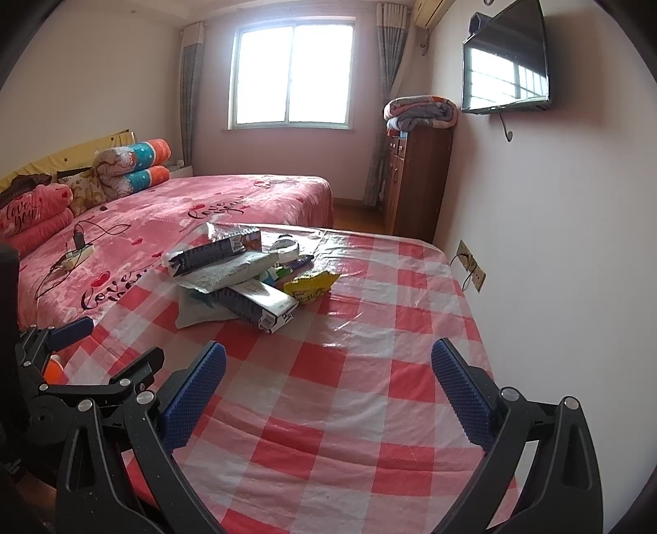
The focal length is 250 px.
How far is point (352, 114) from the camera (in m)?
2.30
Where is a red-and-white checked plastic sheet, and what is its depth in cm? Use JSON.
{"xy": [329, 425], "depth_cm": 21.8}
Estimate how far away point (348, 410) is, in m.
0.23
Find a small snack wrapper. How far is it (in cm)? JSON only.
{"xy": [304, 288], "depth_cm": 31.9}
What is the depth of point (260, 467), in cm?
17.2
